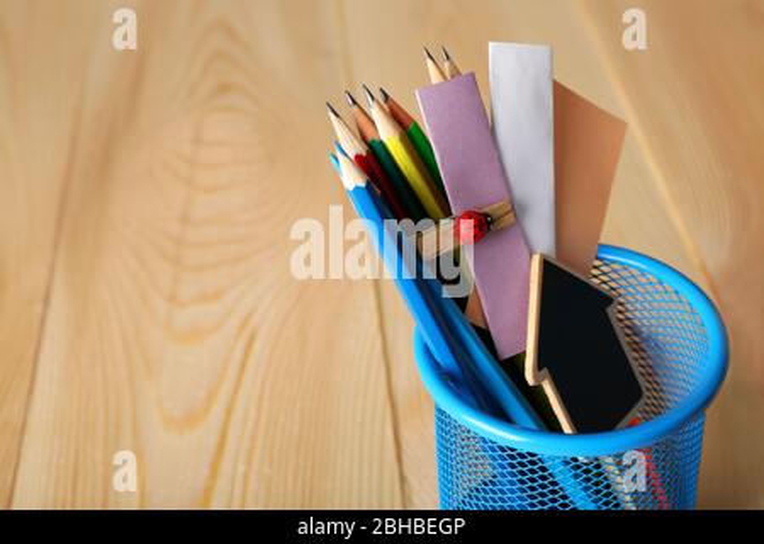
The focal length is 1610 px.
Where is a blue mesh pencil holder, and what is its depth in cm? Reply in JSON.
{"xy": [608, 456], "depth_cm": 43.7}
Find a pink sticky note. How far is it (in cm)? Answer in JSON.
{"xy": [477, 192], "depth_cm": 44.6}
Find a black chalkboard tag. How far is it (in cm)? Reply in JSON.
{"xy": [579, 351], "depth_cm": 44.3}
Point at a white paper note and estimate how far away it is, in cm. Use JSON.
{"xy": [527, 135], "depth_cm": 45.2}
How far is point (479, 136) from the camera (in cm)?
44.5
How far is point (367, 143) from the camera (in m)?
0.45
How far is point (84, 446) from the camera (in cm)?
54.3
